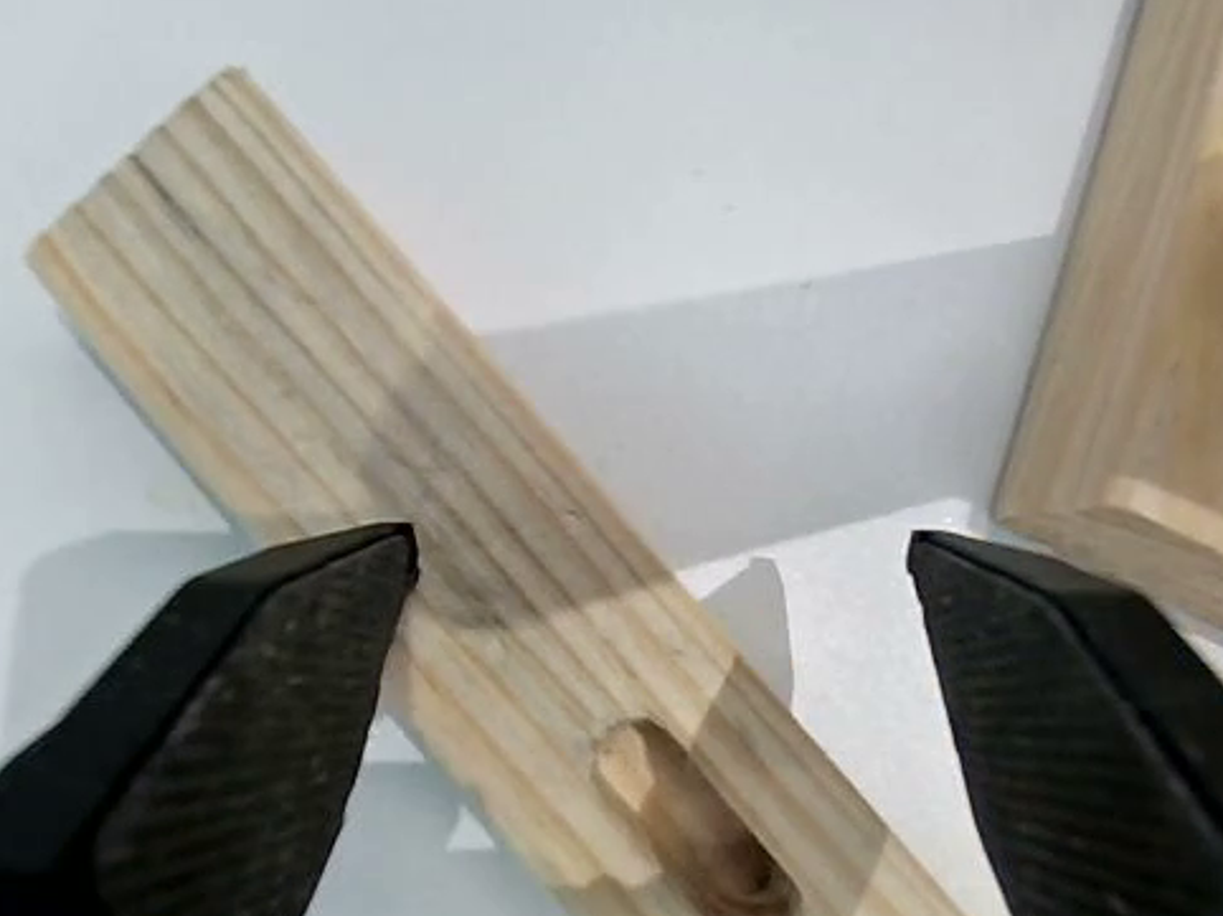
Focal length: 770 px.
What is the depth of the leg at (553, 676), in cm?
10.3
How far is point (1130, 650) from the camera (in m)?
0.062
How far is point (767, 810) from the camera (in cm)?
10.5
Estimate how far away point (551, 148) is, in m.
0.136
